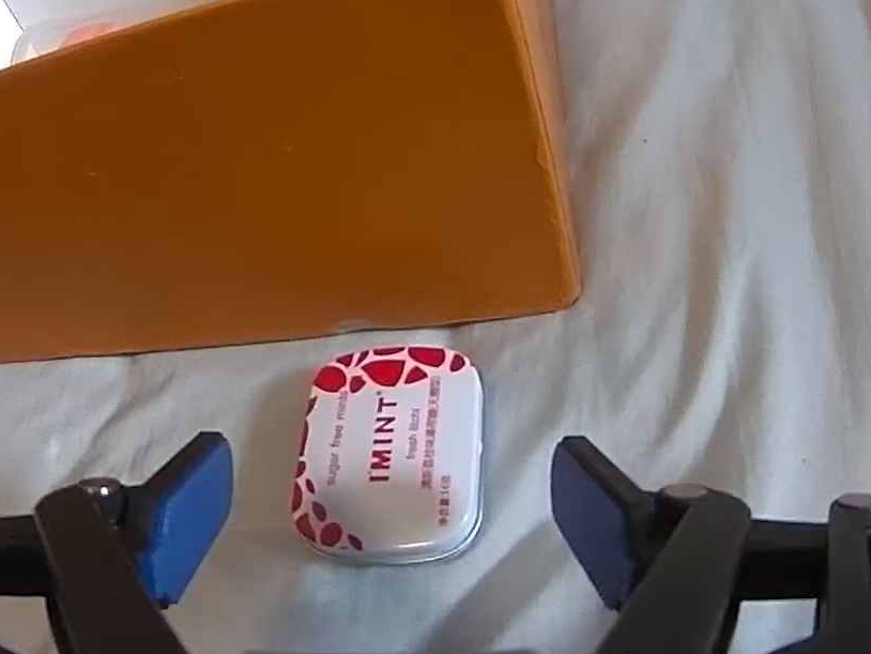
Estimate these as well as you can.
(1) If the robot kept only the right half of the image, would the part of the orange cardboard box at 216,170 still be visible?
Solution: No.
(2) If you stood in front of the camera facing into its lens, which hand would be on the side of the orange cardboard box at 216,170: left or right?
Solution: Right.
